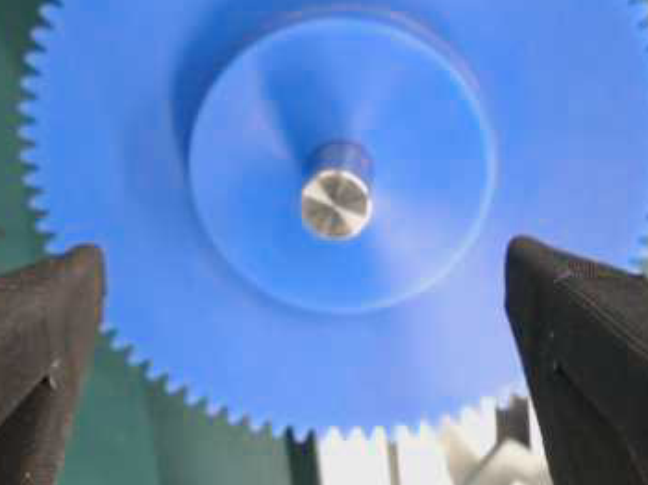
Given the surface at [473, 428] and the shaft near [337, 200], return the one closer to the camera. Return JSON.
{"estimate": "shaft near [337, 200]"}
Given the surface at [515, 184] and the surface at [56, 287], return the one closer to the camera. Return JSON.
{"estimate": "surface at [56, 287]"}
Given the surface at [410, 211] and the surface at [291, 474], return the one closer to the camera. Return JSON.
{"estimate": "surface at [410, 211]"}
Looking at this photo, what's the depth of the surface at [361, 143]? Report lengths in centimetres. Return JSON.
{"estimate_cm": 20.8}
